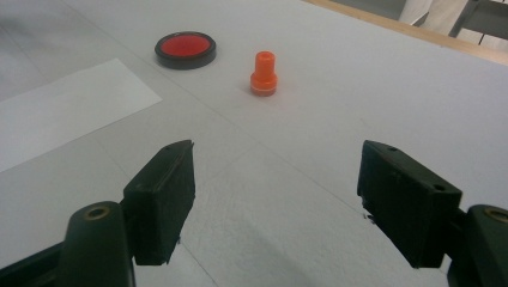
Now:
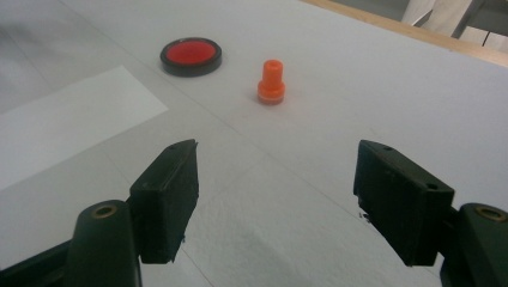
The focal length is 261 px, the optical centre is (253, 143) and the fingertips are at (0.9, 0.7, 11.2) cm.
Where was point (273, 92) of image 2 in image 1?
[265, 83]
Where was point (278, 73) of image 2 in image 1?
[270, 64]
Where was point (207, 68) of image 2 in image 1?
[202, 61]
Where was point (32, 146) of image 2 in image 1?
[25, 134]
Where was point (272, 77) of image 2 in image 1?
[264, 68]
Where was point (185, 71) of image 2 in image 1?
[179, 63]
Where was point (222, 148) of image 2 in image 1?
[214, 137]
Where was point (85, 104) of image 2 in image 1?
[79, 95]
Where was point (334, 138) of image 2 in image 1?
[326, 128]
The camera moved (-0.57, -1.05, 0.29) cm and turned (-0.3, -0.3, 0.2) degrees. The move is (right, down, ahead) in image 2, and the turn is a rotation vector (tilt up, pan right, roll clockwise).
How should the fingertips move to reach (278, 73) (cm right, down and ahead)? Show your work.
Match in image 1: (270, 64)
Lens distortion: small
Corrected for the turn = (270, 64) rotated by (0.3, 0.3, -0.2) degrees = (271, 62)
Disparity in y = 62 - 73 = -11 px
Pixels from centre = 62 - 143 = -81 px
Depth = (focal length × move down - pixels from centre × move ahead) / disparity = (261 × (-1.05) - (-81) × 0.29) / (-11) = (-274.05 - (-23.49)) / (-11) = -250.56 / (-11) = 22.8 cm
Right of the camera = (x - centre x) × depth / focal length = (278 - 253) × 22.8 / 261 = 2.2 cm
Down from the camera = (y - centre y) × depth / focal length = (73 - 143) × 22.8 / 261 = -6.1 cm
From the fingertips = (right, down, depth) - fingertips = (2.2, -6.1, 22.8) - (0.9, 0.7, 11.2) = (1.3, -6.8, 11.6) cm
Would closing now pinch that exact spot? no
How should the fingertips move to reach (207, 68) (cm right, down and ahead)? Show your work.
Match in image 1: (202, 61)
Lens distortion: small
Corrected for the turn = (202, 61) rotated by (0.3, 0.3, -0.2) degrees = (203, 60)
Disparity in y = 60 - 68 = -8 px, too small to triangulate
Depth by eye ≈ 28.1 cm
Right of the camera = (x - centre x) × depth / focal length = (207 - 253) × 28.1 / 261 = -5.0 cm
Down from the camera = (y - centre y) × depth / focal length = (68 - 143) × 28.1 / 261 = -8.1 cm
From the fingertips = (right, down, depth) - fingertips = (-5.0, -8.1, 28.1) - (0.9, 0.7, 11.2) = (-5.9, -8.8, 16.9) cm
Would closing now pinch that exact spot? no
